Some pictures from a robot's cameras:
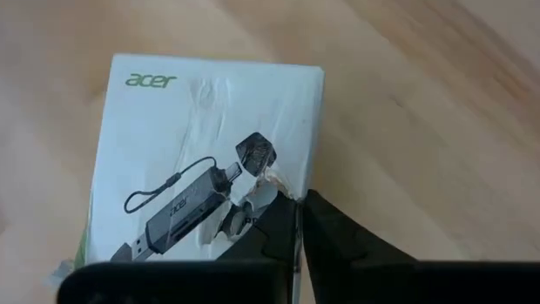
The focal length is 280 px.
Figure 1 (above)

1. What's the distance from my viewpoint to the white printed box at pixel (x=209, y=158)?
11.6 centimetres
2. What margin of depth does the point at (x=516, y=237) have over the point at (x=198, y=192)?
4.0 centimetres
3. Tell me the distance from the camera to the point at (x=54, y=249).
20.6 centimetres
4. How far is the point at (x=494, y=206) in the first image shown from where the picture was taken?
15.7 centimetres
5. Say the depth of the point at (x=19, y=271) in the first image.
21.0 centimetres
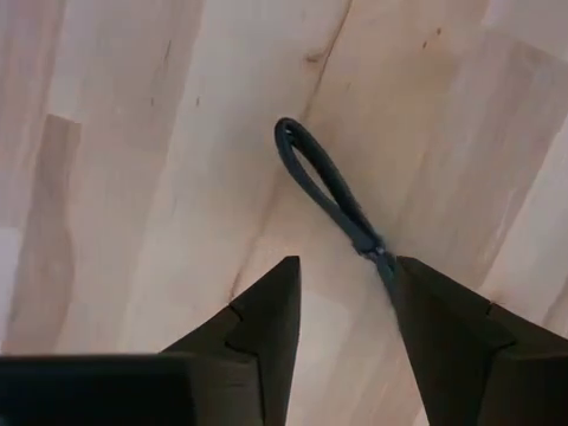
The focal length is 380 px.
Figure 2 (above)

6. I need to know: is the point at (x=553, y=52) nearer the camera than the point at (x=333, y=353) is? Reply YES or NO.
YES
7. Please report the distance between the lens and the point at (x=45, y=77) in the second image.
14.3 centimetres
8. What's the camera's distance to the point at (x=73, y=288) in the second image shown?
16.5 centimetres
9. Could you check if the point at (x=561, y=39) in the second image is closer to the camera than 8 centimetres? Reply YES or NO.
NO
